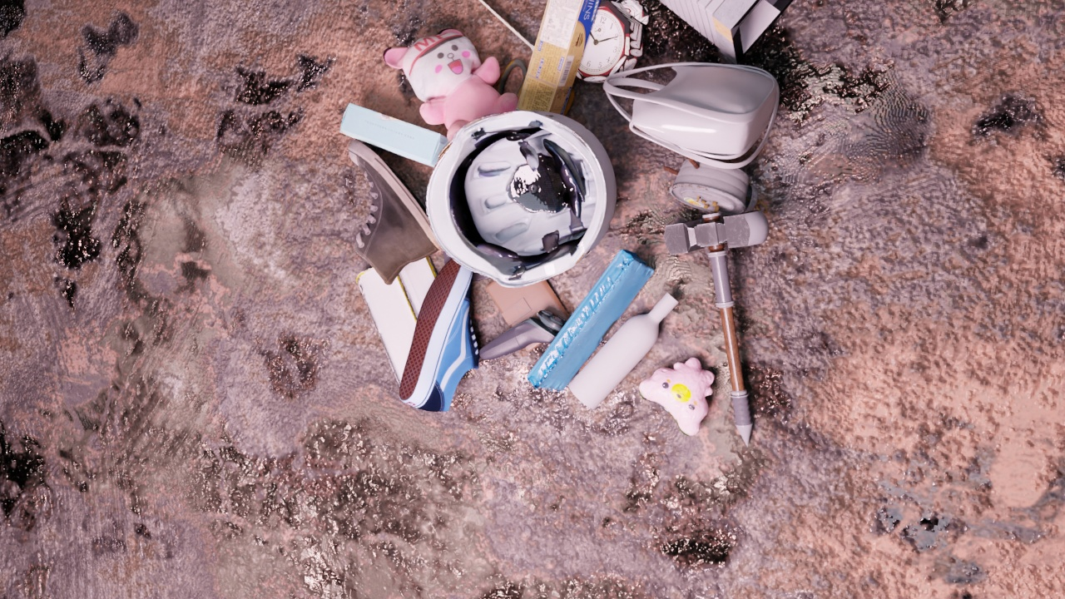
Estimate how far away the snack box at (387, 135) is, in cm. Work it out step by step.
Edge pixels: (342, 118), (441, 153)
Real span across the line of sight ≈ 16.5 cm
Span in pixels = √((441 − 342)² + (153 − 118)²) = 105 px
Focal length ≈ 760 px
Distance = focal length × real span ÷ span in pixels = 760 × 16.5 ÷ 105 = 119.4 cm
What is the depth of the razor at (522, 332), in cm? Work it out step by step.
Edge pixels: (484, 359), (559, 316)
Real span across the line of sight ≈ 13.0 cm
Span in pixels = √((559 − 484)² + (359 − 316)²) = 86 px
Distance = focal length × real span ÷ span in pixels = 760 × 13.0 ÷ 86 = 114.9 cm
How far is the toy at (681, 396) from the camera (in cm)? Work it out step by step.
Edge pixels: (641, 382), (698, 432)
Real span across the line of sight ≈ 10.6 cm
Span in pixels = √((698 − 641)² + (432 − 382)²) = 76 px
Distance = focal length × real span ÷ span in pixels = 760 × 10.6 ÷ 76 = 106.0 cm
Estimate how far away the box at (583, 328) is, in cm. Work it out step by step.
Edge pixels: (638, 257), (539, 388)
Real span across the line of sight ≈ 23.4 cm
Span in pixels = √((638 − 539)² + (388 − 257)²) = 164 px
Distance = focal length × real span ÷ span in pixels = 760 × 23.4 ÷ 164 = 108.4 cm
